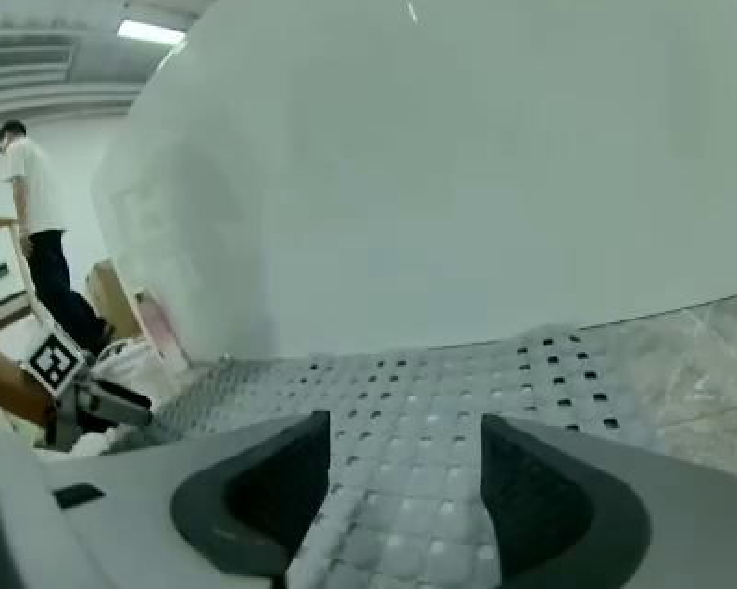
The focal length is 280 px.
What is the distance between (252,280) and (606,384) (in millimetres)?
457

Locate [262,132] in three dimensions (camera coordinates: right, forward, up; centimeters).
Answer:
(-13.7, 31.1, 19.9)

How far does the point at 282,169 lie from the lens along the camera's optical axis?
32.0 cm

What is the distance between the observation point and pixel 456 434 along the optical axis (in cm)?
21.1

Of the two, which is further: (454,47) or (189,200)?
(189,200)

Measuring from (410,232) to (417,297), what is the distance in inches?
2.95

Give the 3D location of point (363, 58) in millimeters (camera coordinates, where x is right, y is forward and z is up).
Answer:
(-11, 231, 239)

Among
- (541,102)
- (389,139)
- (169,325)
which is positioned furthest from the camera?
(169,325)

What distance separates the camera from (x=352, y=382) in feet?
1.114

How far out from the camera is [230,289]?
0.455 metres

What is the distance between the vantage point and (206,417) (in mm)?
374

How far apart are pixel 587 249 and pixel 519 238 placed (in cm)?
7.0

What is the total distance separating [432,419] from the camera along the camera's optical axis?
23.6cm

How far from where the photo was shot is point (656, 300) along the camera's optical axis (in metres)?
0.200

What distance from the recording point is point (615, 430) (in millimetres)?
143

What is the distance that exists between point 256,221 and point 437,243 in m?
0.249

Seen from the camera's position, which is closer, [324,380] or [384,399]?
[384,399]

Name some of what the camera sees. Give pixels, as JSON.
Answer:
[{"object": "bystander", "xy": [37, 239]}]
